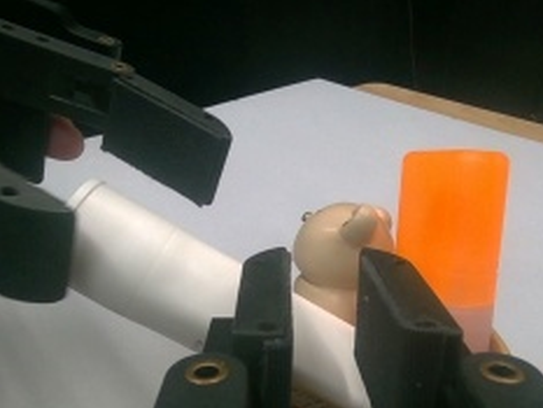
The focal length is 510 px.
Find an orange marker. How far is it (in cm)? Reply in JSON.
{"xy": [455, 180], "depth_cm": 11.3}
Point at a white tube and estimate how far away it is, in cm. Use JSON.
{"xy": [150, 271], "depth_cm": 10.1}
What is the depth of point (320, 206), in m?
0.349
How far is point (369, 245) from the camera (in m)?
0.125
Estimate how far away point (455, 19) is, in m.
1.343
